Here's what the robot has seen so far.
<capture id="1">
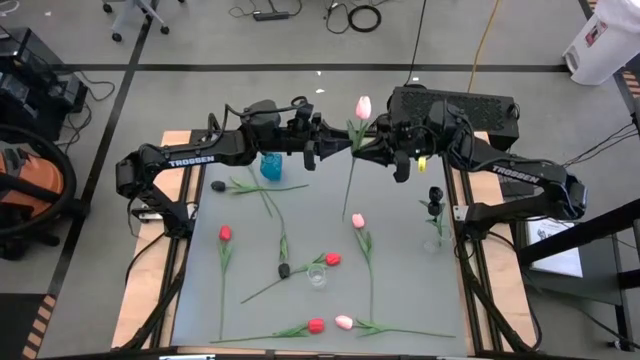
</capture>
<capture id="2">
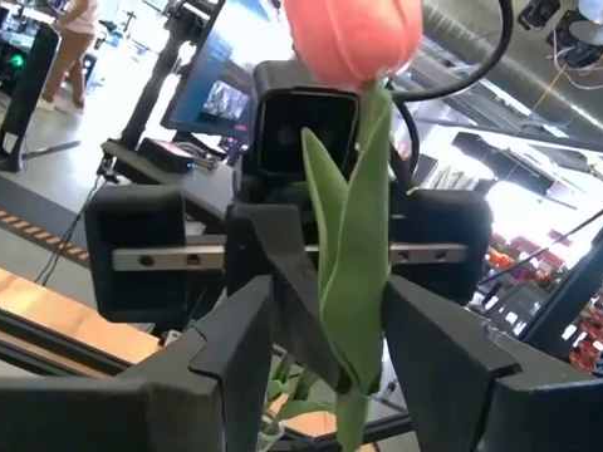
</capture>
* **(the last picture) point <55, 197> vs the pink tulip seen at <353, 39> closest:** The pink tulip seen at <353, 39>.
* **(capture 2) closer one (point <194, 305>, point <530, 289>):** Point <194, 305>.
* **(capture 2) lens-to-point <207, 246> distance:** 0.185 metres.
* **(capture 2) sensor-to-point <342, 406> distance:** 0.123 metres.
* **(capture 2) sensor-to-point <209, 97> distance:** 1.085 metres.
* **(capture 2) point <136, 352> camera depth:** 0.639 metres.
